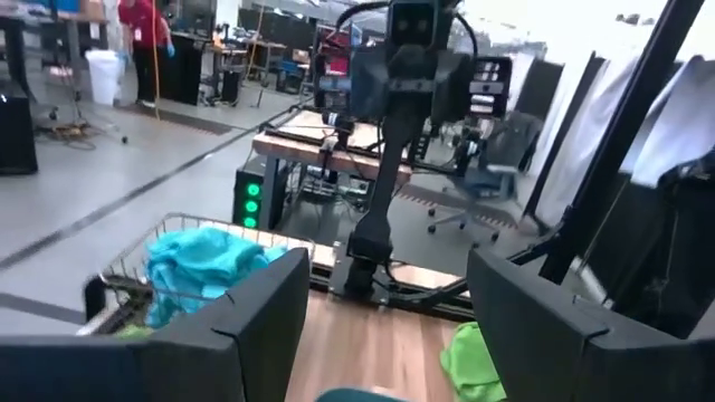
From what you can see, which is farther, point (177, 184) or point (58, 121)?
point (58, 121)

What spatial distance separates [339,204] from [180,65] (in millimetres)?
3773

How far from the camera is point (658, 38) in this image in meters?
0.54

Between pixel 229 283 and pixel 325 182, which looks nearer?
pixel 229 283

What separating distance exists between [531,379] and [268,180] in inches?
75.80

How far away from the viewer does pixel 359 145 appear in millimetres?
1856

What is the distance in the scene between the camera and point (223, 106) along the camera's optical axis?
571.6cm

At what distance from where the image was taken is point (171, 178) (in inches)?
124.75

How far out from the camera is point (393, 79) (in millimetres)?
346

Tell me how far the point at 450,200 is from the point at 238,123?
3147 mm

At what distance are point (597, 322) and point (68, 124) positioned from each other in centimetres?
463.4

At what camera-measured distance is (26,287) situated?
1722 millimetres

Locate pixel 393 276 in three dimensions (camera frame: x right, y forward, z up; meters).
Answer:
(0.081, 0.860, -0.171)

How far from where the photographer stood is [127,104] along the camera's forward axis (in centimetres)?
487.4

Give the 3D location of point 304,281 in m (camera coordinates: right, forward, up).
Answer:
(-0.015, 0.098, -0.021)

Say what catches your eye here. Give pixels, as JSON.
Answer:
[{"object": "wire basket", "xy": [201, 262]}]

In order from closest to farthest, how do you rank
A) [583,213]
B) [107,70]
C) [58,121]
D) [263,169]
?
[583,213]
[263,169]
[58,121]
[107,70]

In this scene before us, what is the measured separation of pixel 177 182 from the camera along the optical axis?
309.6cm
